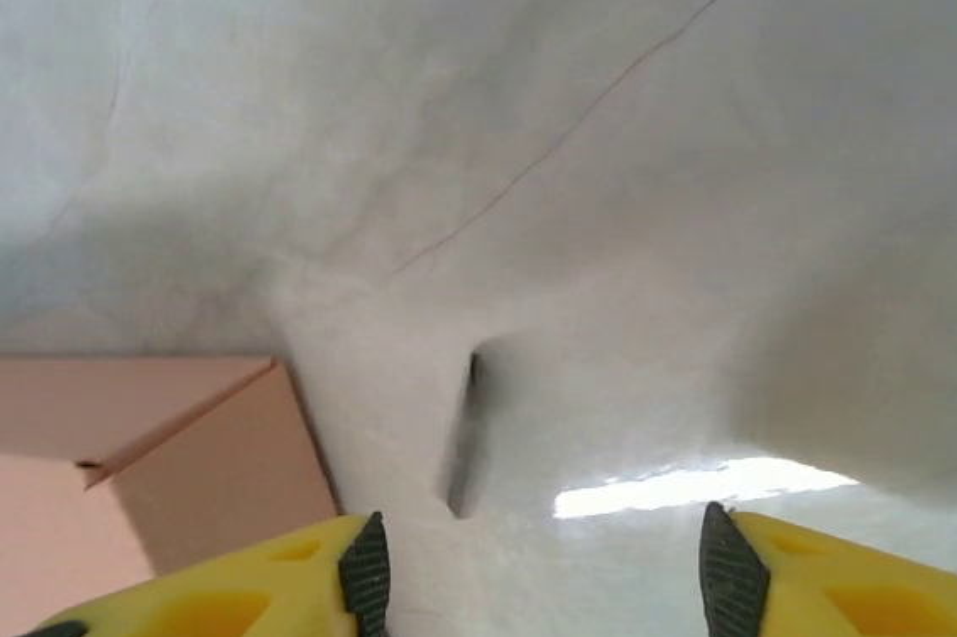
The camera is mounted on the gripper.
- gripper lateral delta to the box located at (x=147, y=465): 6.6 centimetres left
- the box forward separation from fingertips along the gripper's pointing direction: 1.8 centimetres
